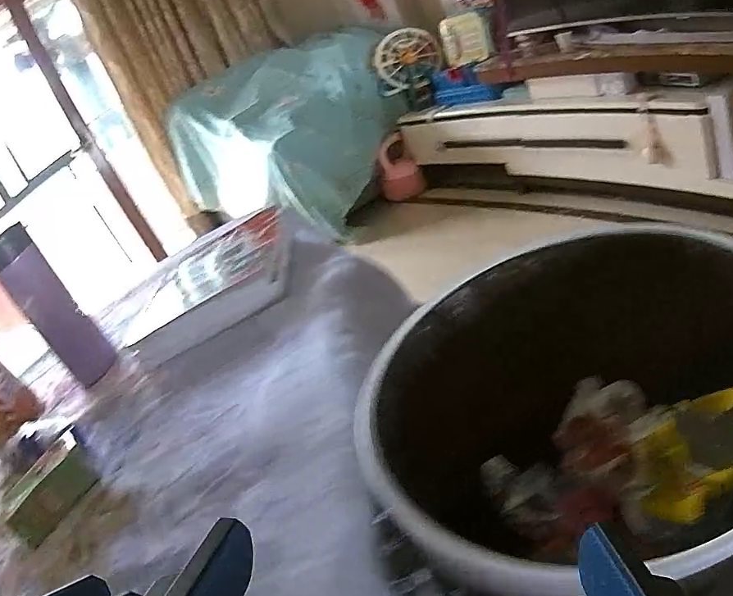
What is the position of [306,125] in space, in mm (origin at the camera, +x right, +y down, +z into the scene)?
(-222, -626, 1747)

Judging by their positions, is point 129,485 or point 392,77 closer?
point 129,485

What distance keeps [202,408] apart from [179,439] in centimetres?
2.8

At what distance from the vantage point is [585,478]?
24.9cm

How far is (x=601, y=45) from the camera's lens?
3.772 ft

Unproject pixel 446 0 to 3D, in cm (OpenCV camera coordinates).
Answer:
(27.2, -116.6, 169.2)

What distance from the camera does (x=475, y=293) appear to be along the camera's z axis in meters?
0.266

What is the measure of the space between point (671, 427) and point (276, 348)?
0.839 ft

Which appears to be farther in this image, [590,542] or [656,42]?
[656,42]

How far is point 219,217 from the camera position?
7.791 feet

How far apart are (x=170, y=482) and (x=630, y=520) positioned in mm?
260

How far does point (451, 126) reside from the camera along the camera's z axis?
5.329 ft

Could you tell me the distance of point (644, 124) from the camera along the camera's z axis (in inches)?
41.83

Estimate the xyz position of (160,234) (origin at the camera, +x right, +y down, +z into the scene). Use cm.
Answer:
(-109.4, -37.2, 253.0)

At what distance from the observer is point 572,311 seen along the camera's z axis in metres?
0.268

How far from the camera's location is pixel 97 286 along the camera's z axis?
327.1 centimetres

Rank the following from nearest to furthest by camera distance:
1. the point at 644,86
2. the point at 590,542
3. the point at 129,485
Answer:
the point at 590,542 → the point at 129,485 → the point at 644,86

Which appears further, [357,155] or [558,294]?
[357,155]

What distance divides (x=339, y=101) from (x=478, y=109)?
546mm

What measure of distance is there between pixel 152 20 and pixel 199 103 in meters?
0.598

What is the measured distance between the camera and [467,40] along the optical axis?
60.37 inches

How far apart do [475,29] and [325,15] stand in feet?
3.273

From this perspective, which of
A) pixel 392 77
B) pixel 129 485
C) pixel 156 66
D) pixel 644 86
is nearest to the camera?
pixel 129 485
